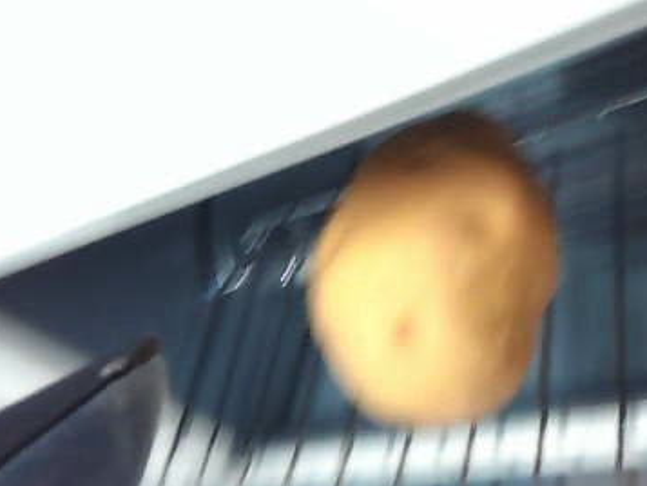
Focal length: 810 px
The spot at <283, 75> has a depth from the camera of 14.8 cm.
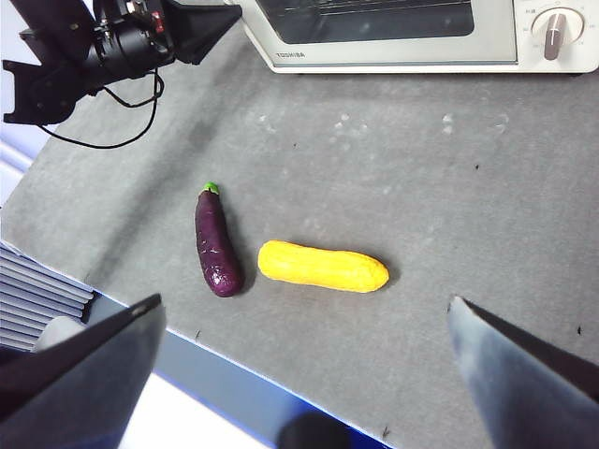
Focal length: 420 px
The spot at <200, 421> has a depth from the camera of 40.8 cm.
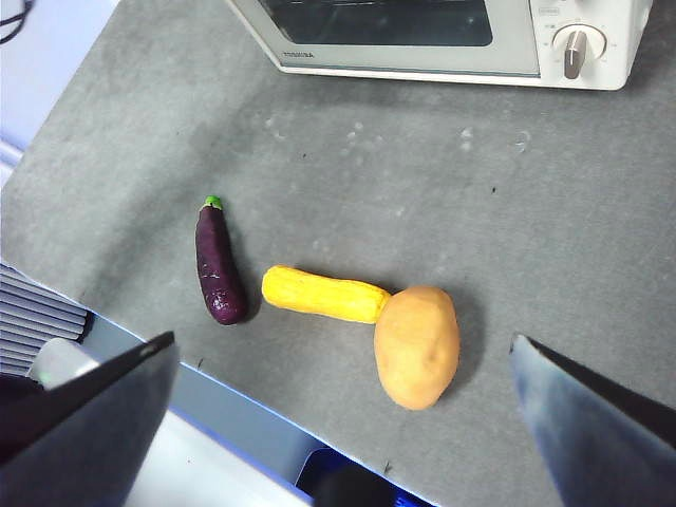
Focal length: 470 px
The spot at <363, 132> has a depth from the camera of 51.4 cm.
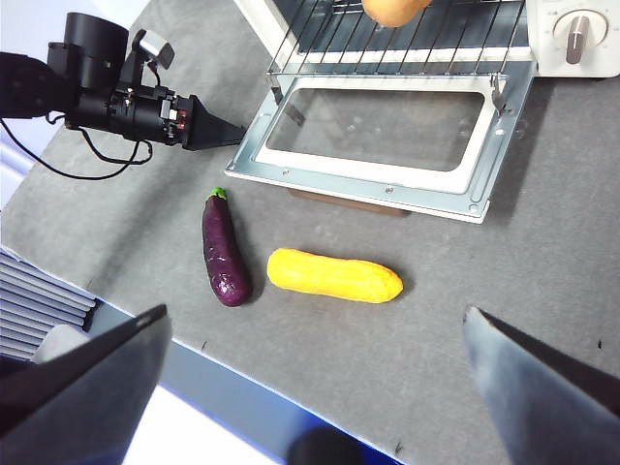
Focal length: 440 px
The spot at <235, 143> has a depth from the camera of 56.9 cm.
